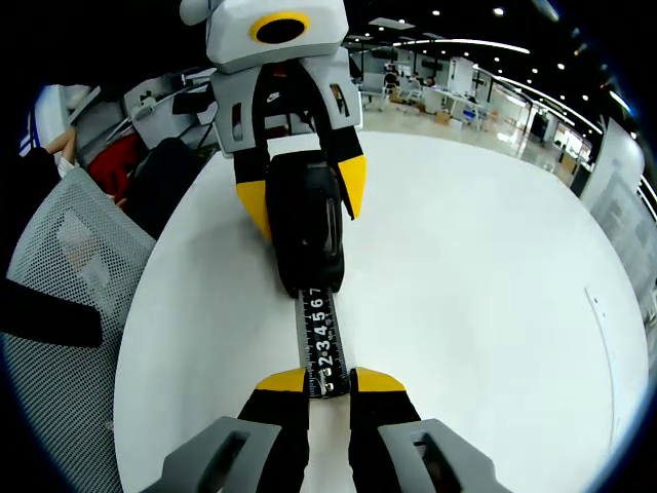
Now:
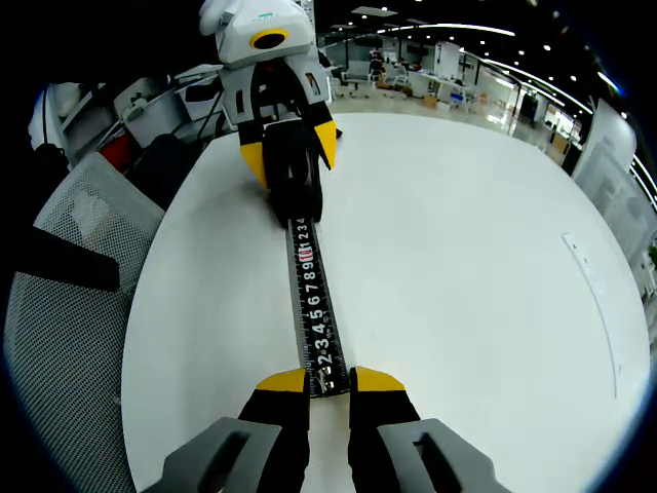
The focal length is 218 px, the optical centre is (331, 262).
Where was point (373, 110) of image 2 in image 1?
[387, 127]
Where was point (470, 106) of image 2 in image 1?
[482, 124]
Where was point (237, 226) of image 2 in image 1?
[232, 282]
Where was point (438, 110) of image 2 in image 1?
[451, 127]
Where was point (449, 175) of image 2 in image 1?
[482, 223]
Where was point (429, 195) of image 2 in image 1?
[463, 254]
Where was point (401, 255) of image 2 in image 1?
[430, 342]
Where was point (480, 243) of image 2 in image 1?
[513, 319]
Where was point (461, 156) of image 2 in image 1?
[491, 195]
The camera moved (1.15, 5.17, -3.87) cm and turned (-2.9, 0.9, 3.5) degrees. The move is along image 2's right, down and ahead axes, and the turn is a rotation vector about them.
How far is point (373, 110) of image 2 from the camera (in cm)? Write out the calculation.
In image 1: (387, 127)
Lens distortion: too large to triangulate
Estimated depth ≈ 248.2 cm
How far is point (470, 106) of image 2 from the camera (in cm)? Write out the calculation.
In image 1: (482, 124)
Lens distortion: too large to triangulate
Estimated depth ≈ 288.0 cm
